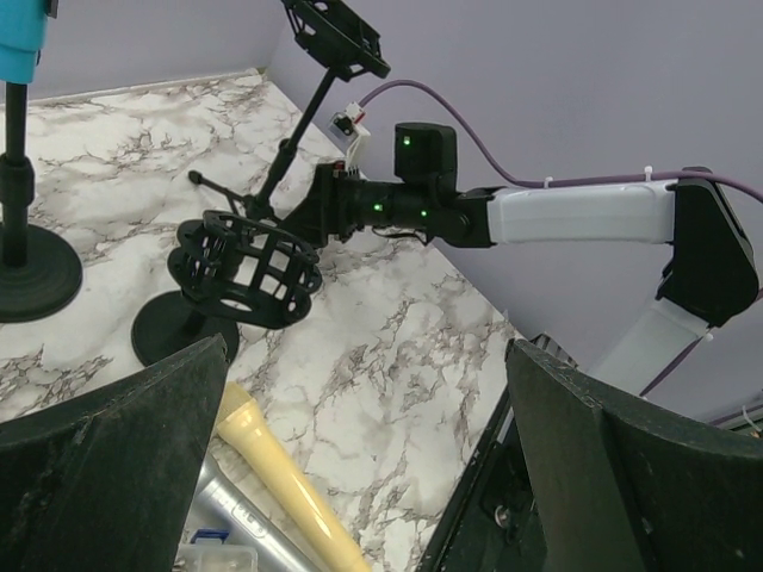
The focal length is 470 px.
**In this wrist-cam shot, is the grey microphone @ x=221, y=505 on the left or the right side of the fingers?
[1] right
[2] left**
[2]

**How far forward until the jaws are level with the grey microphone @ x=221, y=505?
[1] 2.2cm
[2] 3.4cm**
[2]

